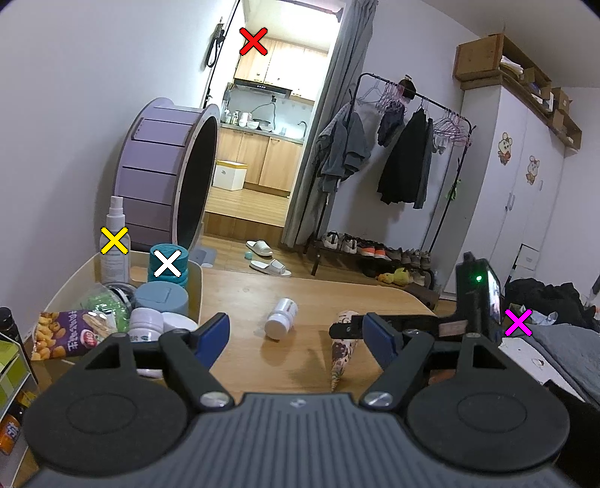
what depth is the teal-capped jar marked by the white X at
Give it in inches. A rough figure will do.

10 inches.

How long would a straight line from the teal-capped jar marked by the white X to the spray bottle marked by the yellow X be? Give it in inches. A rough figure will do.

3 inches.

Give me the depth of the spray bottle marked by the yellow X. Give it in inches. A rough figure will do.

10 inches.

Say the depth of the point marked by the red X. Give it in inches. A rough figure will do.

119 inches.

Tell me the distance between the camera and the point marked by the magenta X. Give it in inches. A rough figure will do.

40 inches.

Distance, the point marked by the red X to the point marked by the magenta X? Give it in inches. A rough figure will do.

164 inches.

